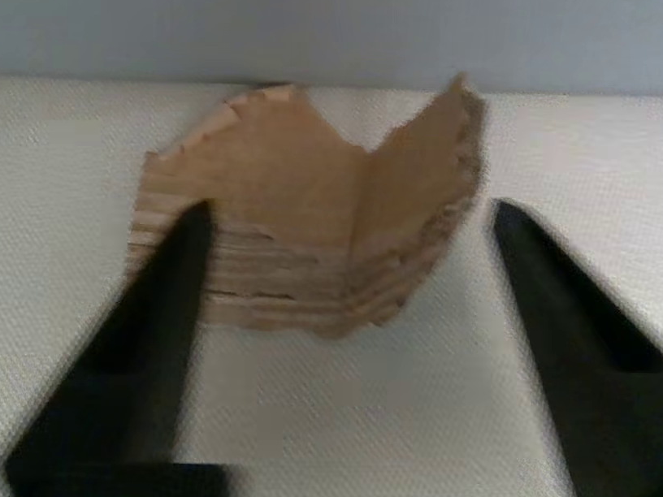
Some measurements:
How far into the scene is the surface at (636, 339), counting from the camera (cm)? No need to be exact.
9 centimetres
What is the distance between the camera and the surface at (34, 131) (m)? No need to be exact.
0.18 metres
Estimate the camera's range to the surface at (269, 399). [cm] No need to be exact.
16 centimetres
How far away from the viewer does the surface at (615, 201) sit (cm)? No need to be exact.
19 centimetres
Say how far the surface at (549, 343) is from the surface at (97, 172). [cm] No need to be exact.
15 centimetres
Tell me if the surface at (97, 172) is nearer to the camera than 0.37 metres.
yes
